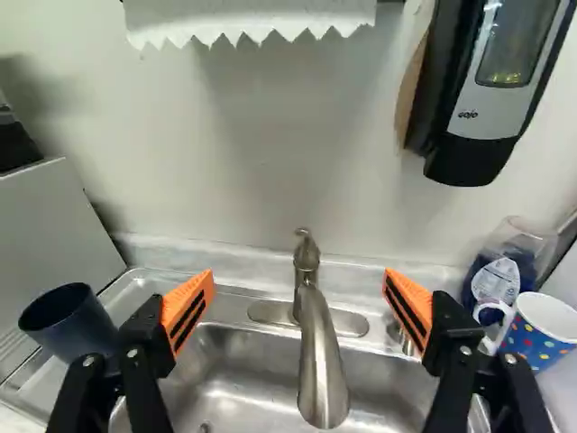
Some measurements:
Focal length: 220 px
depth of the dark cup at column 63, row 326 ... 279 millimeters.
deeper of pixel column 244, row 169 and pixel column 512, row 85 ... Pixel column 244, row 169.
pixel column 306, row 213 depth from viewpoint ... 457 millimeters.
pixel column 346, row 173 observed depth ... 397 millimeters.
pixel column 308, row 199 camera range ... 439 millimeters.
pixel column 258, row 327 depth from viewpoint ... 452 millimeters.
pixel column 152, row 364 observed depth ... 108 millimeters.
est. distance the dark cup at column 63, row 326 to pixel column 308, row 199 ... 418 millimeters.
